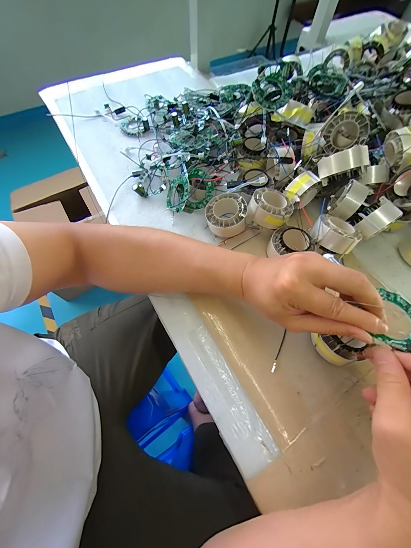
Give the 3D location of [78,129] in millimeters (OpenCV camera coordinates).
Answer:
(-276, -314, 483)

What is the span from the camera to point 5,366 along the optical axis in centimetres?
25.8

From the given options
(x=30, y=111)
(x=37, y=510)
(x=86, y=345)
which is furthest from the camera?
(x=30, y=111)

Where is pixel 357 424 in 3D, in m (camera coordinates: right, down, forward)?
(0.180, 0.178, 0.264)

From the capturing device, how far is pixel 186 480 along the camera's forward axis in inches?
17.20

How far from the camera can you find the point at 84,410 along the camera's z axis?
1.203 ft

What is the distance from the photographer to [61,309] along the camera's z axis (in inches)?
43.76

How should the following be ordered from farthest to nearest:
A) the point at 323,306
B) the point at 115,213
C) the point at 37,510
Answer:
1. the point at 115,213
2. the point at 37,510
3. the point at 323,306

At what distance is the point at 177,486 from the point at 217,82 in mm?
929

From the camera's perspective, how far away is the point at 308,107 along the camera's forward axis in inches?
15.23

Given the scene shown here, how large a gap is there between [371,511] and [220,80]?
2.652 ft

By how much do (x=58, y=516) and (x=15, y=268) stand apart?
27.3 centimetres

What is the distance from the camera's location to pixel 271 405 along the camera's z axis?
27.1 centimetres

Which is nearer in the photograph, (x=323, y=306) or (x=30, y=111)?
(x=323, y=306)

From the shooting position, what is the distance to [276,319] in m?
0.23

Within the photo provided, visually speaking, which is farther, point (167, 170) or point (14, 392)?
point (167, 170)

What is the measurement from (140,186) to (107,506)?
57.5 cm

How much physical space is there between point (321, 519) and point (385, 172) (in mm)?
455

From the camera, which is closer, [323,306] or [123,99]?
[323,306]

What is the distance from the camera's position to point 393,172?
36.0 centimetres

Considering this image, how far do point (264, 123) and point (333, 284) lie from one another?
36.1 cm

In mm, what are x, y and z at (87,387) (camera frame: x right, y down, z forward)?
(-205, 198, 387)

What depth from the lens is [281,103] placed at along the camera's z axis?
382 millimetres
